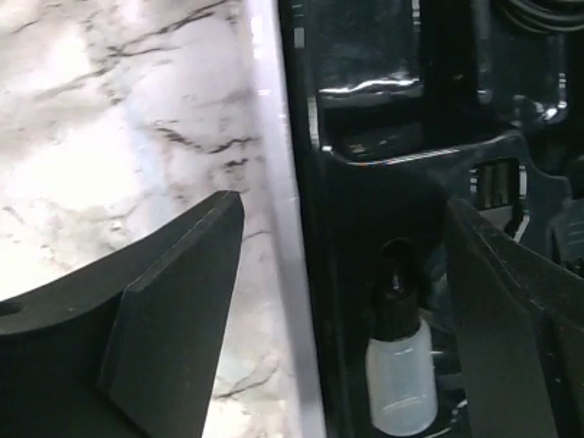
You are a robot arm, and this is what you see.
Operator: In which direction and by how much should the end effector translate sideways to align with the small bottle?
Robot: 1.8 cm right
